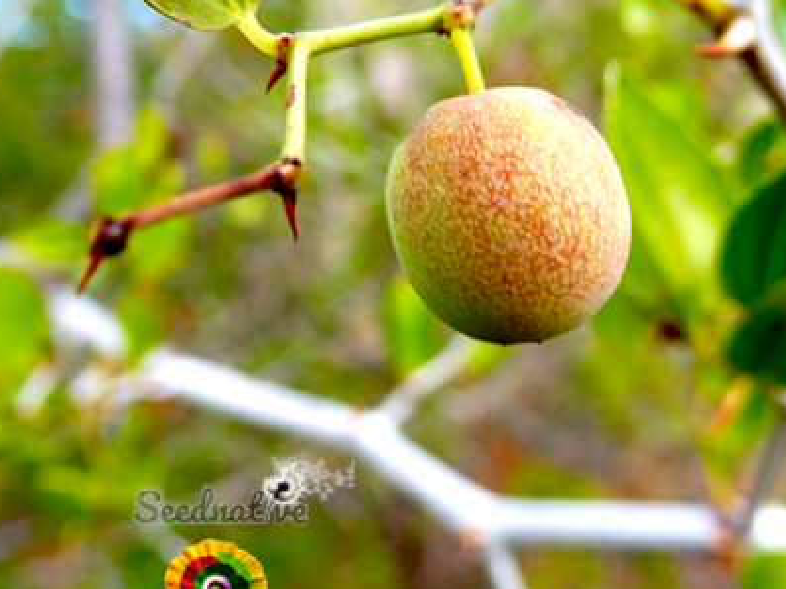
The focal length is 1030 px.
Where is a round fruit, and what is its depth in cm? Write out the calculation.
Pixel: (509, 215)
Endpoints: (454, 97), (562, 331)
Size in pixels = √((562 − 454)² + (331 − 97)²) = 258 px
Real size ≈ 1.4 cm
Depth = focal length × real size / size in pixels = 1030 × 1.4 / 258 = 5.6 cm
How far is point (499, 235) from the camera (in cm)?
5.4
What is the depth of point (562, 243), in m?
0.055
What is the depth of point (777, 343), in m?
0.086
